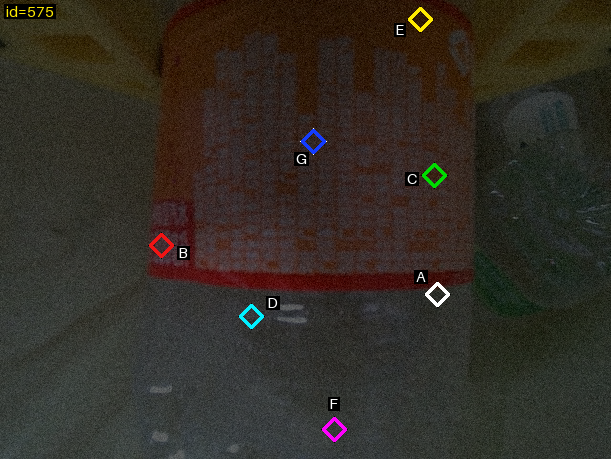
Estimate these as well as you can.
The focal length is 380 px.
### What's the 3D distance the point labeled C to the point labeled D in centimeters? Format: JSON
{"estimate_cm": 3.9}

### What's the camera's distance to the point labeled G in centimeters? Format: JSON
{"estimate_cm": 5.6}

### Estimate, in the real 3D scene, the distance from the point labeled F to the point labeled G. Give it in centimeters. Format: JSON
{"estimate_cm": 5.0}

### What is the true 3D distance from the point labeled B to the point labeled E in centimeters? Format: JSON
{"estimate_cm": 5.8}

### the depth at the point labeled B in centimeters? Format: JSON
{"estimate_cm": 6.8}

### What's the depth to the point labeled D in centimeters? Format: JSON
{"estimate_cm": 6.5}

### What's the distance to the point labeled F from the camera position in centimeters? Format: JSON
{"estimate_cm": 6.7}

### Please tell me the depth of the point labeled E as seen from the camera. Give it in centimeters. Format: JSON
{"estimate_cm": 5.8}

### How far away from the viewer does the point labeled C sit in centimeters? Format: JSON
{"estimate_cm": 6.1}

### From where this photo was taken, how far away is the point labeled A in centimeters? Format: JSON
{"estimate_cm": 6.7}

